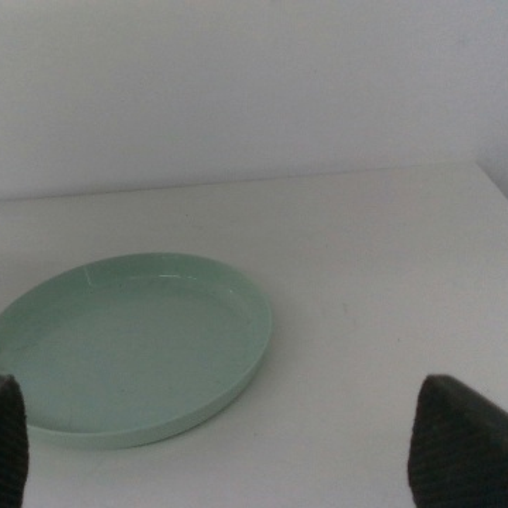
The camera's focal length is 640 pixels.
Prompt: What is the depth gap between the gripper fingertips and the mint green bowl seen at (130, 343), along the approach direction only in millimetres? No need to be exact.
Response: 263

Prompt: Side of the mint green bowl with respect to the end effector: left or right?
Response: left

